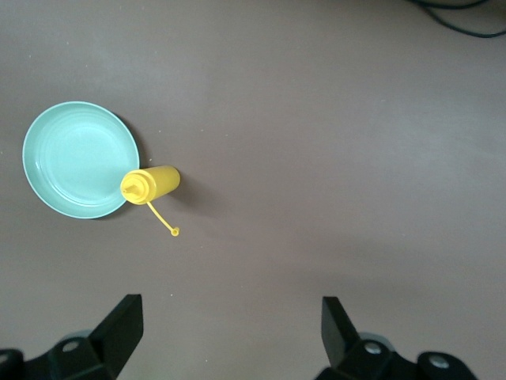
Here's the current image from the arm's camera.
<question>What would it take, sideways and vertically, for the arm to point at the yellow squeeze bottle? (Unit: m)</question>
<answer>0.131 metres to the left; 0.040 metres up</answer>
<question>Along the gripper's pointing direction, would the yellow squeeze bottle lie beyond a 0.6 metres advance? Return a boolean.</question>
<answer>False</answer>
